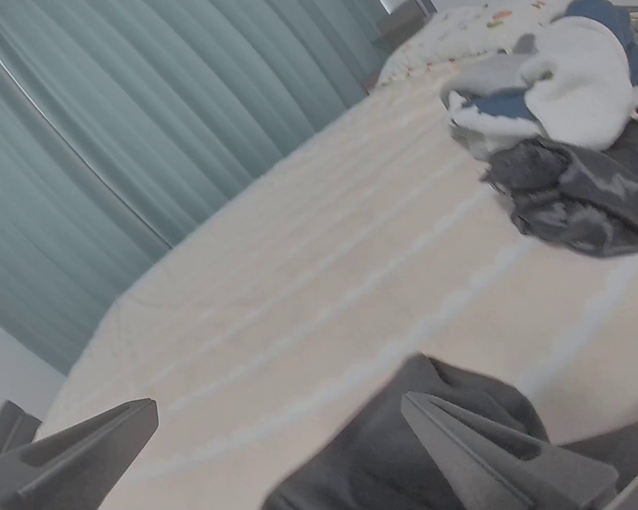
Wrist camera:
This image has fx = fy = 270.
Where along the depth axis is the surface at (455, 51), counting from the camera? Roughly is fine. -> About 60cm from the camera.
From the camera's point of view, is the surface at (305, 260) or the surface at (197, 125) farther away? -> The surface at (197, 125), I'd say.
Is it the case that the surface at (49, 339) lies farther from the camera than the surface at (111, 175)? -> Yes.
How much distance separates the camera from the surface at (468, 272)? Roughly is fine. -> Somewhere near 20cm.
